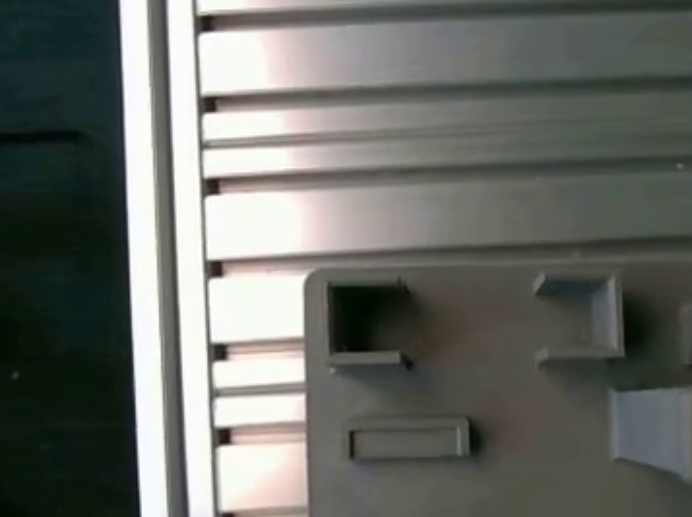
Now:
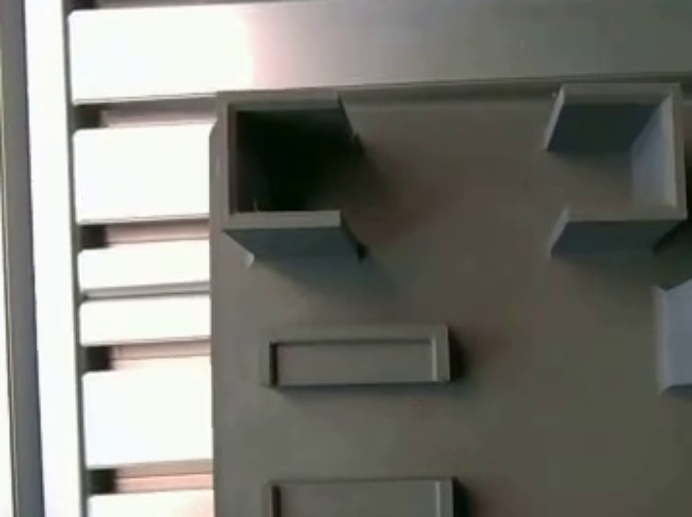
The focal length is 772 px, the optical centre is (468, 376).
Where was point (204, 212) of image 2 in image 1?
[297, 335]
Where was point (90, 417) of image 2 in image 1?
[221, 477]
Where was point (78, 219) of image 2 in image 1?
[211, 341]
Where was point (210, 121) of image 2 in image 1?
[302, 273]
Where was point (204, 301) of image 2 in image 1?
[299, 397]
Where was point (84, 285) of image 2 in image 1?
[215, 386]
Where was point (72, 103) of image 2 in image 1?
[206, 261]
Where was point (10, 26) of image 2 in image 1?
[163, 205]
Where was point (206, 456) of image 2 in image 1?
[301, 503]
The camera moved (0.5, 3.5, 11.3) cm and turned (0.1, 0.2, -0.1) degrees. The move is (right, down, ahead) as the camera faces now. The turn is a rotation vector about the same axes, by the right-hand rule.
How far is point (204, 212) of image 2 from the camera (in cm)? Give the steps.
In image 1: (297, 335)
Lens distortion: small
Corrected for the turn = (297, 335) rotated by (-0.1, -0.2, 0.1) degrees = (294, 336)
Disparity in y = 336 - 212 = 124 px
Pixels from centre = 336 - 376 = -40 px
Depth = (focal length · move down - pixels from centre · move ahead) / disparity = (772 · 3.5 - (-40) · 11.3) / 124 = (2702 - (-452)) / 124 = 3154 / 124 = 25.4 cm
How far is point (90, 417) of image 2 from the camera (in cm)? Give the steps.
In image 1: (221, 477)
Lens distortion: small
Corrected for the turn = (221, 477) rotated by (-0.1, -0.2, 0.1) degrees = (218, 478)
Disparity in x = 218 - 90 = 128 px
Pixels from centre = 218 - 468 = -250 px
Depth = (focal length · move right - pixels from centre · move ahead) / disparity = (772 · 0.5 - (-250) · 11.3) / 128 = (386 - (-2825)) / 128 = 3211 / 128 = 25.1 cm
